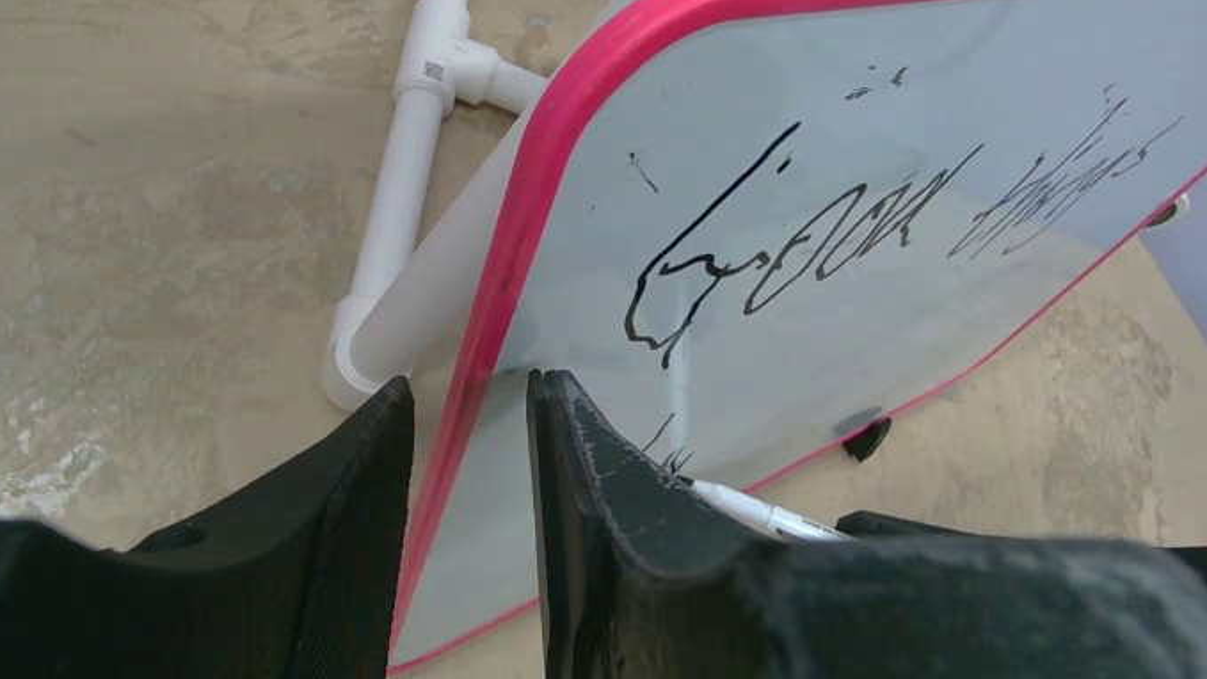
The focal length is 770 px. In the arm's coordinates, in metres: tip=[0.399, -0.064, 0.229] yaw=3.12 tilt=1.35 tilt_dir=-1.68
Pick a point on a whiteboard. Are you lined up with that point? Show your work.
Whiteboard: pixel (861, 342)
Spot straight below the gripper: (482, 384)
Offset right in the image ≈ 0.156 m
Offset up in the image ≈ 0.051 m
Image right, in the arm's axes = (cos(yaw), sin(yaw)) = (cos(3.12), sin(3.12)) = (-1.000, 0.022)
Image up, in the arm's axes = (-sin(yaw), cos(yaw)) = (-0.022, -1.000)
Move = offset right · image right + offset up · image up = 0.156 · (-1.000, 0.022) + 0.051 · (-0.022, -1.000) = (-0.157, -0.048) m
New position = tip + move = (0.399, -0.064) + (-0.157, -0.048) = (0.242, -0.112) m
Distance to move = √((-0.157)² + (-0.048)²) = 0.164 m
Lined up (within 0.02 m)? 0.164 ≥ 0.02, so no
